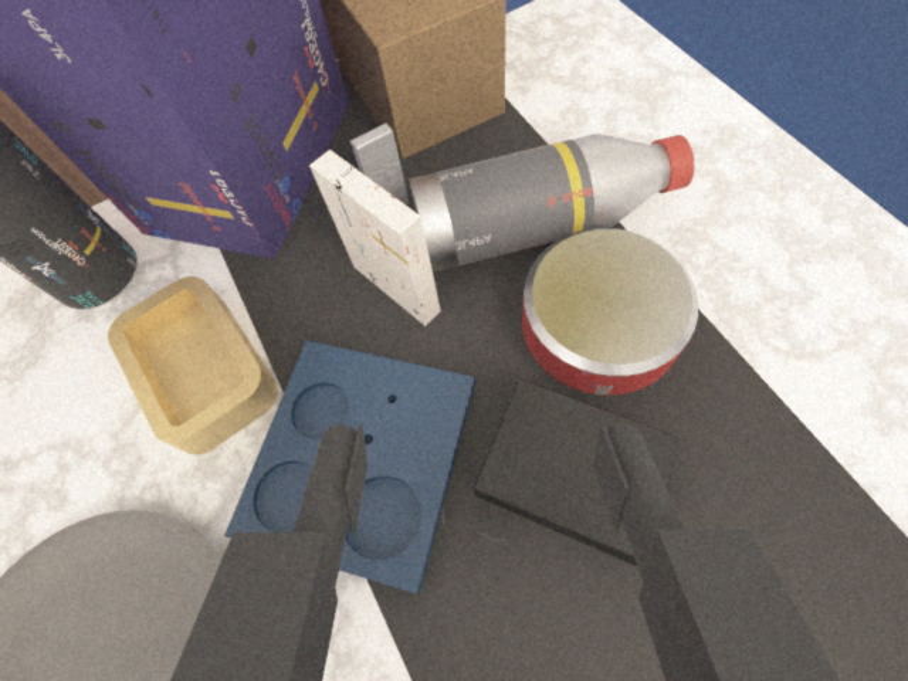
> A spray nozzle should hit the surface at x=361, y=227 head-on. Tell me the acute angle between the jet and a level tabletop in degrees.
0
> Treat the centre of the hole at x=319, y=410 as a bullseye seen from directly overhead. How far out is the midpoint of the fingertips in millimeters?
96
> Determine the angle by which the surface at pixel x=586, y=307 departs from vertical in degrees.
90
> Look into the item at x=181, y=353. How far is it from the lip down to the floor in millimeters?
15
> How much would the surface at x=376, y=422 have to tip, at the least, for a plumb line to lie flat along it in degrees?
90
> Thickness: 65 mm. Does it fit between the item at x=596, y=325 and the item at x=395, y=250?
no
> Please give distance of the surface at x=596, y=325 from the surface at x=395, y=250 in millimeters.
102
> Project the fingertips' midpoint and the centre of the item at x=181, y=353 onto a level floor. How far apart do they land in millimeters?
175
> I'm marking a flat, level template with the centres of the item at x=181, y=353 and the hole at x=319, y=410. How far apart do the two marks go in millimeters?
79
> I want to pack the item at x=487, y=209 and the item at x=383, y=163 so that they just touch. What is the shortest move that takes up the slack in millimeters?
14
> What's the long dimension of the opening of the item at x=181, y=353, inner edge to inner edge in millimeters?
73
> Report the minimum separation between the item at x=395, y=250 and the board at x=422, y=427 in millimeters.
26
